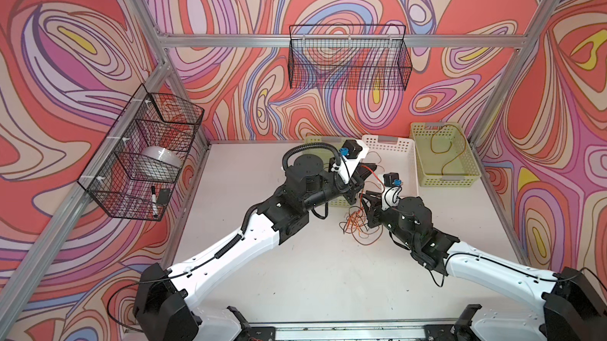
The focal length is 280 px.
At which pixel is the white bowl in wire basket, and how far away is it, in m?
(156, 160), 0.707 m
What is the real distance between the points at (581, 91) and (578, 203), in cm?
29.8
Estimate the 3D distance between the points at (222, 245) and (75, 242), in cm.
42.5
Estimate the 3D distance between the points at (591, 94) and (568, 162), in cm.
18.3
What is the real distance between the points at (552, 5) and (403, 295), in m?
0.972
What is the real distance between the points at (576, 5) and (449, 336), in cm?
97.3
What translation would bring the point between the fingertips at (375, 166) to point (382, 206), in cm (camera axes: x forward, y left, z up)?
3.4, -2.2, -10.0
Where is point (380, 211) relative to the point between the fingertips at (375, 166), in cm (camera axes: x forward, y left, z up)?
4.0, -1.9, -11.4
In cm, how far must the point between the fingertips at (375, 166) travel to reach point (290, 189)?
22.7
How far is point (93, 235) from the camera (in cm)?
67.1
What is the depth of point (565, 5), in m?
0.813
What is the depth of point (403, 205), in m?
0.620
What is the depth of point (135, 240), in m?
0.820
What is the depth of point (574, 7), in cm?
78.9
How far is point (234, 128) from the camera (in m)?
1.224
